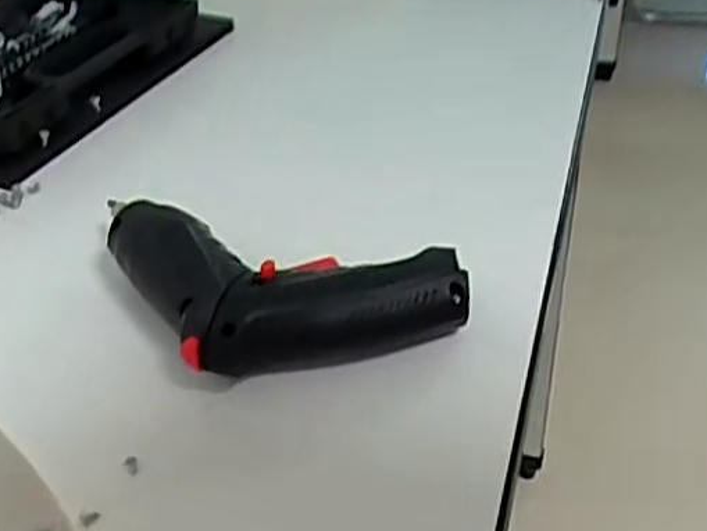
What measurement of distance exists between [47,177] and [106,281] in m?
0.12

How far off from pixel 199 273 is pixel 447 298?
0.10 metres

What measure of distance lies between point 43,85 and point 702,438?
4.576 feet

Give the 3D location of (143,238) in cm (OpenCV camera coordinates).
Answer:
(-9.8, -1.3, 38.9)

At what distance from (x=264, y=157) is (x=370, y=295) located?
0.34 metres

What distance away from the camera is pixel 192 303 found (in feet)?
1.15

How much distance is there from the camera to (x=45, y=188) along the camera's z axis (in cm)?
50.0

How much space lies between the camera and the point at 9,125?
0.49m

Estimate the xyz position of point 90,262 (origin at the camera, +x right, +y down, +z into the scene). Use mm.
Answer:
(-138, -2, 434)

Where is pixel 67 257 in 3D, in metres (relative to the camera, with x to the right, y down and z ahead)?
(-0.156, -0.004, 0.448)

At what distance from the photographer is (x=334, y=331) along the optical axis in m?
0.36

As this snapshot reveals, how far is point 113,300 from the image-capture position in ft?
1.36

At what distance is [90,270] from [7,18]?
322mm

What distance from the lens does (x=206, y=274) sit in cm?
35.7

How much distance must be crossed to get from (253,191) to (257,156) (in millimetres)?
54

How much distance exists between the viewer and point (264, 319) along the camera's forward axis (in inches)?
13.57

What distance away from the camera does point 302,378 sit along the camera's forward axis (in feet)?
1.20

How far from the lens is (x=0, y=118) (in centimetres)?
49.7
